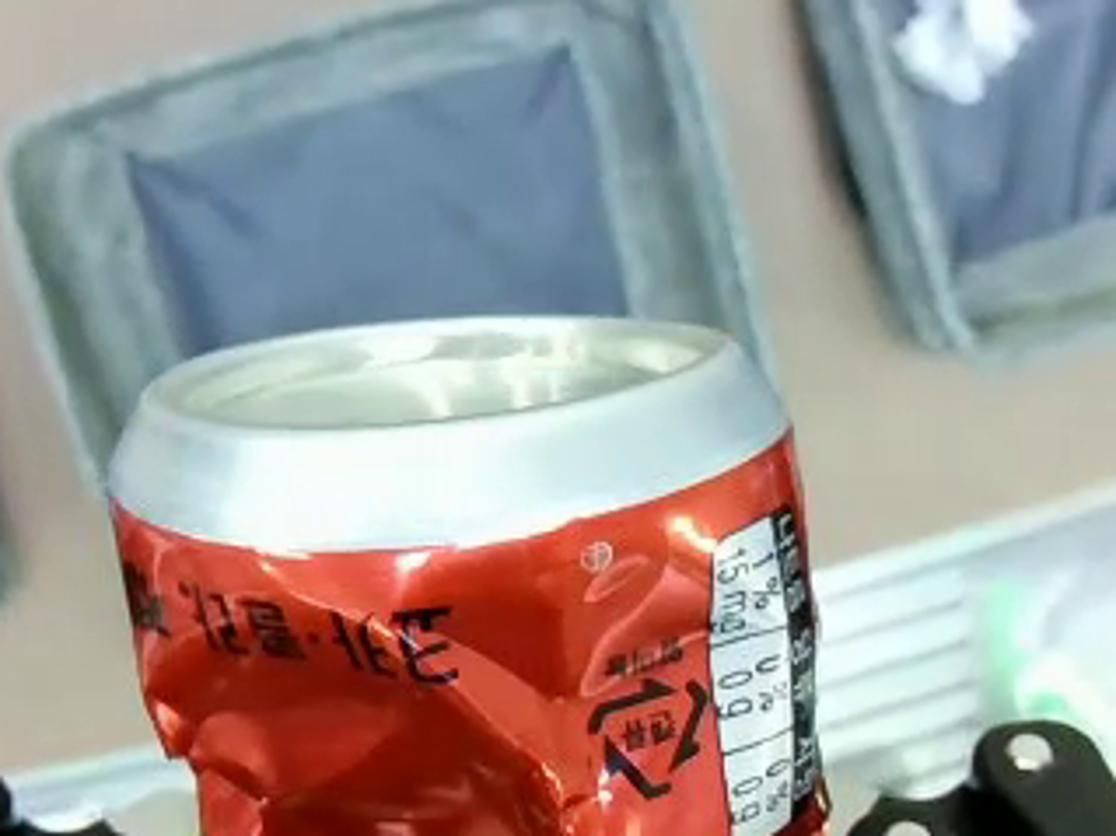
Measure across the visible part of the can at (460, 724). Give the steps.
Real size ≈ 5.1 cm
Opposite edges: (164, 743), (813, 702)
Size in the image = √((813 − 164)² + (743 − 702)²) = 650 px
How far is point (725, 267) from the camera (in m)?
0.53
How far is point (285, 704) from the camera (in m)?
0.09
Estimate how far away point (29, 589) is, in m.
0.60
